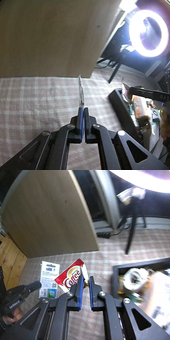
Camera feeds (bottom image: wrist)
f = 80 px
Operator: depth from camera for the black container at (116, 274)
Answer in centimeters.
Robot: approx. 19.5 cm
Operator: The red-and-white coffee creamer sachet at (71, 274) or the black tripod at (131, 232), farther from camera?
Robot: the black tripod
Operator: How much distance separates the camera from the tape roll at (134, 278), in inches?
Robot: approx. 6.5 in
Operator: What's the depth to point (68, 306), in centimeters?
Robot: approx. 6.2 cm
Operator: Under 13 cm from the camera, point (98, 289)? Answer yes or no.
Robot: yes
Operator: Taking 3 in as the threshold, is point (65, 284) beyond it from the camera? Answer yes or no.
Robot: yes
